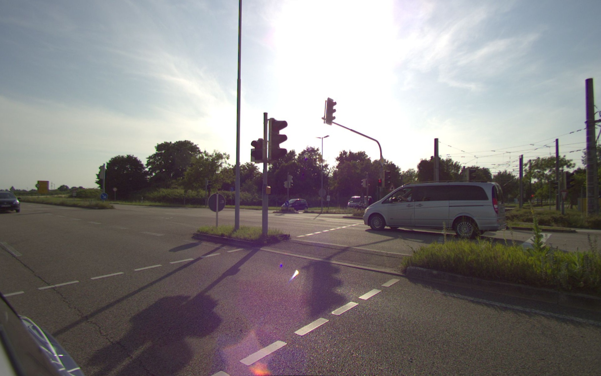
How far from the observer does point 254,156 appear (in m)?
8.77

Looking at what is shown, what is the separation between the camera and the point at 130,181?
241 ft

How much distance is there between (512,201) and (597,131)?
66.9 feet

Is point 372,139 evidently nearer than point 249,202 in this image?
Yes

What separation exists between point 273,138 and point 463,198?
676 cm

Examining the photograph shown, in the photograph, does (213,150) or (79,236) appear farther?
(213,150)

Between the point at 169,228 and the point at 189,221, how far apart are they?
3294 millimetres

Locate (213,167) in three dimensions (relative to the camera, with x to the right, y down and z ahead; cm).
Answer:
(-1277, -285, 4830)

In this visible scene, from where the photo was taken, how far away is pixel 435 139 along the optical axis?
134 feet

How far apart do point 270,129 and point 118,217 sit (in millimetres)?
13750

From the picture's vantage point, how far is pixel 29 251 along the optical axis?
7915 mm

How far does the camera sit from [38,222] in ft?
50.7

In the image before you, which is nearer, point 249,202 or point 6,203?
point 6,203

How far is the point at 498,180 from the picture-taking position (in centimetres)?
1000

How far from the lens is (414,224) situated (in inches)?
453

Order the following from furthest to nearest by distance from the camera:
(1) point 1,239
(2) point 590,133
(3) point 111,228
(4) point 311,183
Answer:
(4) point 311,183, (2) point 590,133, (3) point 111,228, (1) point 1,239

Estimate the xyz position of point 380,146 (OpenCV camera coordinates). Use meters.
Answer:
(5.83, -2.72, 21.61)

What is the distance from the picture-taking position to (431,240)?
31.2 feet

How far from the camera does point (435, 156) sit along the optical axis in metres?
40.8

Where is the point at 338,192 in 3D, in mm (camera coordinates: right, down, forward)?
(8718, 1117, 64355)

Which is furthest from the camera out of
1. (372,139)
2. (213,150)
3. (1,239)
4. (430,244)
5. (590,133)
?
(213,150)

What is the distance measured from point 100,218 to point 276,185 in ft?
177

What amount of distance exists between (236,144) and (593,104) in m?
27.3
